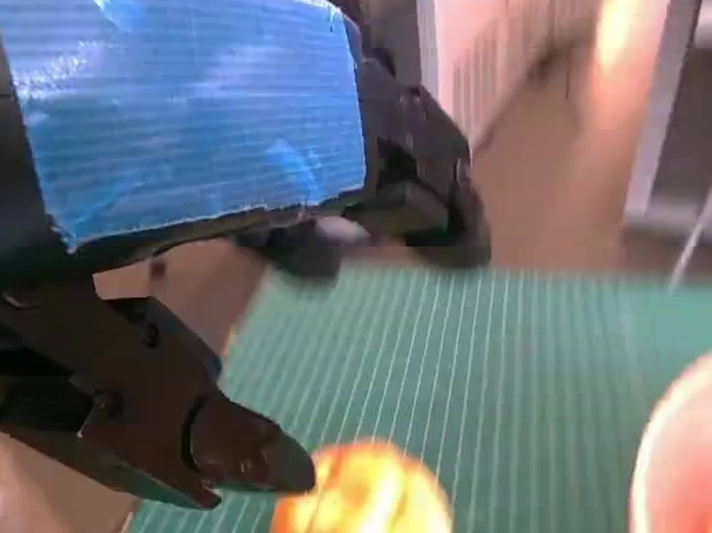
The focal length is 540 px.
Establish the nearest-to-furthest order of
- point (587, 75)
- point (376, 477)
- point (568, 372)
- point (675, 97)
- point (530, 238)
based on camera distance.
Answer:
point (376, 477)
point (568, 372)
point (675, 97)
point (530, 238)
point (587, 75)

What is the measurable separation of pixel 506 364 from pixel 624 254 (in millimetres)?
1234

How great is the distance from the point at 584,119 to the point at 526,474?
2070mm

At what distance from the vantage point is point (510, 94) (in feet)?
7.121

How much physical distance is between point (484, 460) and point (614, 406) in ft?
0.280

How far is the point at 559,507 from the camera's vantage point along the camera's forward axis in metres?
0.262

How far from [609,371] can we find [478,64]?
160.2cm

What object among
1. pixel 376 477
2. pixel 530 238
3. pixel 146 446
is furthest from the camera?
pixel 530 238

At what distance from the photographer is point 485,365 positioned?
0.342 meters

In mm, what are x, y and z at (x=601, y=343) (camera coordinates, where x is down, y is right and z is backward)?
(50, 159, -345)

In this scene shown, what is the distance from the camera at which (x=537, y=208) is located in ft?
5.319

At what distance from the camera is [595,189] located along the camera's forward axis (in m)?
1.667

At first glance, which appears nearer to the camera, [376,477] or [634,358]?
[376,477]

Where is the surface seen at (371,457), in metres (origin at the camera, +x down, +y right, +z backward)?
(0.088, 0.007, -0.244)

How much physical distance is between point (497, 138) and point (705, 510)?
1.933 meters

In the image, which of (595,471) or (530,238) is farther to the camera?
(530,238)

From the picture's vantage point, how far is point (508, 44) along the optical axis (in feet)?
6.538

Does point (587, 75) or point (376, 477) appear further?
point (587, 75)

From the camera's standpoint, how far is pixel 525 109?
7.238ft

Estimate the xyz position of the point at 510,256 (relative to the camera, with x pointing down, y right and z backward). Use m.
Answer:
(-0.025, 0.417, -1.459)

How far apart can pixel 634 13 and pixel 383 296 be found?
2.920 meters

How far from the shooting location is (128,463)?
3.12 inches

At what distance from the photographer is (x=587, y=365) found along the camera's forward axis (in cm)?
33.2
